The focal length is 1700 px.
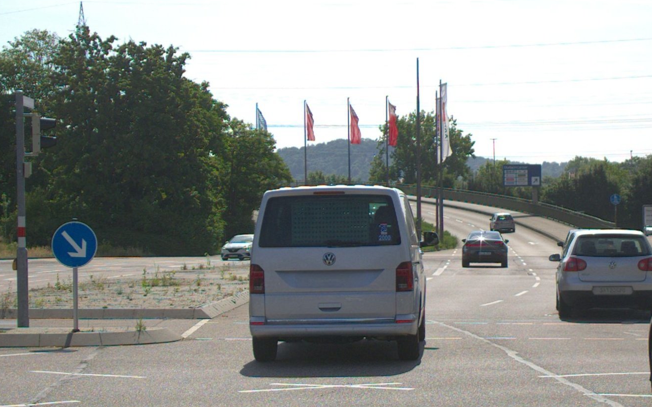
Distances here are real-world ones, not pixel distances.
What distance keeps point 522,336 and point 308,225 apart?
602 cm

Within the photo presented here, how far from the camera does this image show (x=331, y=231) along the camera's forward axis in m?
17.6

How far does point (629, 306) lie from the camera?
27.0 m

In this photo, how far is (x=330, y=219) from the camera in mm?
17714

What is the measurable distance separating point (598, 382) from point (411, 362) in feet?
10.6

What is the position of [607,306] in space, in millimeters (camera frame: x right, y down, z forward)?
(4488, 1629, 27131)

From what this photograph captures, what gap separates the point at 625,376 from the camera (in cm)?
1623

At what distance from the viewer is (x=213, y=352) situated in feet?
66.0

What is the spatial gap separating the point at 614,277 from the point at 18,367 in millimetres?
11831

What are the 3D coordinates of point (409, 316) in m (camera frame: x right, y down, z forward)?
(0.86, 1.16, 17.56)

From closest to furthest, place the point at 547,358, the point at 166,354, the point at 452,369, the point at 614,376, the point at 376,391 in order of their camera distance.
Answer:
1. the point at 376,391
2. the point at 614,376
3. the point at 452,369
4. the point at 547,358
5. the point at 166,354

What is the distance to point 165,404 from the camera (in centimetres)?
1374

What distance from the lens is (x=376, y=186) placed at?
1755cm

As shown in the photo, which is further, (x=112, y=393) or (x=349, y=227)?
(x=349, y=227)

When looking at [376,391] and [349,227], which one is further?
[349,227]

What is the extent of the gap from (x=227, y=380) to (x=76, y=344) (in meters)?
5.94

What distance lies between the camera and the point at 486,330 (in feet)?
79.9

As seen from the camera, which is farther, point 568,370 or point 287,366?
point 287,366

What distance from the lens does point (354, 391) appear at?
49.1 ft

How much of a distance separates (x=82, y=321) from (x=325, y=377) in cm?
1066

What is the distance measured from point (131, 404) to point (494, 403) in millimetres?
2959

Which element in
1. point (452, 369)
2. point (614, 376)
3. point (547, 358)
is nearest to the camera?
point (614, 376)

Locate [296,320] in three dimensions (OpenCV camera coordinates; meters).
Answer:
(-0.30, 1.21, 17.61)
